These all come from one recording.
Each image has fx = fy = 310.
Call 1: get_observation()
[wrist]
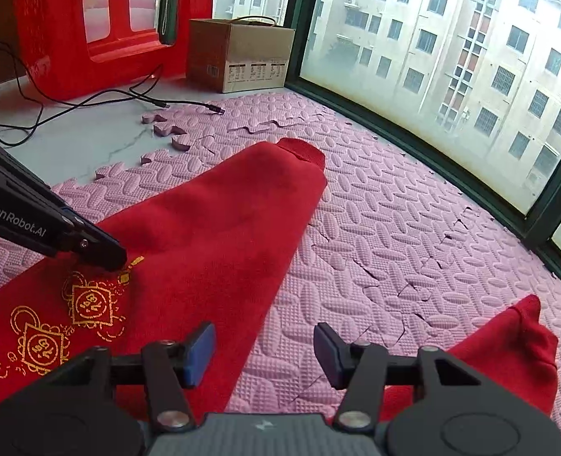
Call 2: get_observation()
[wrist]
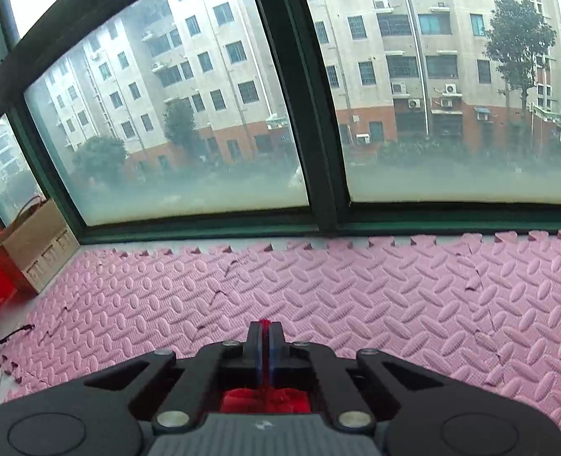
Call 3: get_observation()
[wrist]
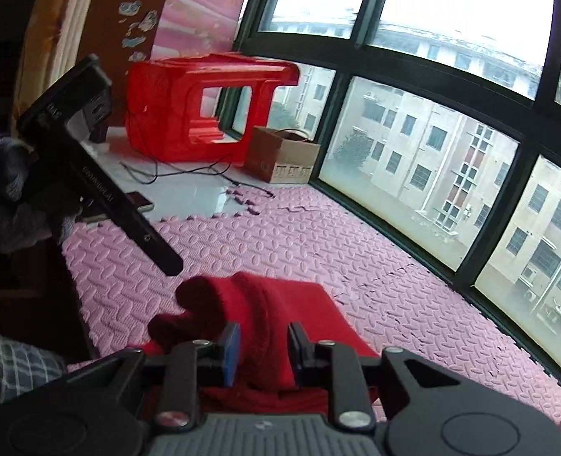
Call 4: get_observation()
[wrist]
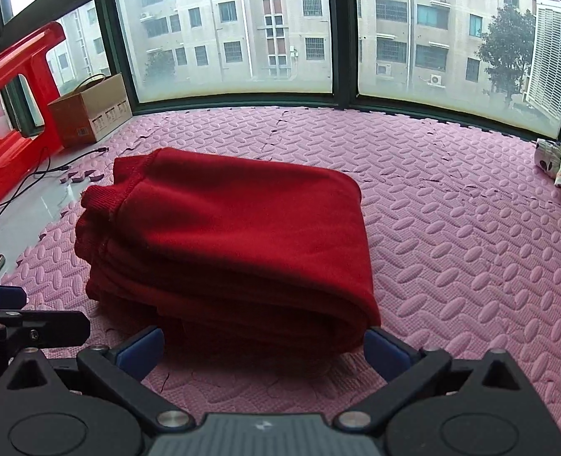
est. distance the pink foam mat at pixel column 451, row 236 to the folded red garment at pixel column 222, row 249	245 mm
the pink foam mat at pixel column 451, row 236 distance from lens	295 mm
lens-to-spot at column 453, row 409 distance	49 mm
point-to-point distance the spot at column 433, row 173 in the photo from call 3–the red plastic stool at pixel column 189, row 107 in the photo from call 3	672 mm
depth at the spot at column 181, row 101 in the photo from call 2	417 mm
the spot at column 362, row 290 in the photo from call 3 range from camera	521 mm
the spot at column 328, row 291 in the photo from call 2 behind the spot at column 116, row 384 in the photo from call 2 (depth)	258 mm
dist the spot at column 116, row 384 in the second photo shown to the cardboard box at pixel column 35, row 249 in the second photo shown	643 mm
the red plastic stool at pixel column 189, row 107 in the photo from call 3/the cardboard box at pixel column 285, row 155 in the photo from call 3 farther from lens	the cardboard box
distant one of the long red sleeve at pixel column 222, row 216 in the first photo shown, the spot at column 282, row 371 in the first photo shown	the long red sleeve at pixel column 222, row 216 in the first photo shown
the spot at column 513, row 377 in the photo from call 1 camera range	163 mm
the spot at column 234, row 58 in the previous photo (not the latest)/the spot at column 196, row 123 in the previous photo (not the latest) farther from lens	the spot at column 196, row 123 in the previous photo (not the latest)
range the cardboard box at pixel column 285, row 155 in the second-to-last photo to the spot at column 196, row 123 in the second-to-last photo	494 mm
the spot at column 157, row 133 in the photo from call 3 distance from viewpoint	783 mm
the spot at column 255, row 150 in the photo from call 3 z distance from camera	944 mm
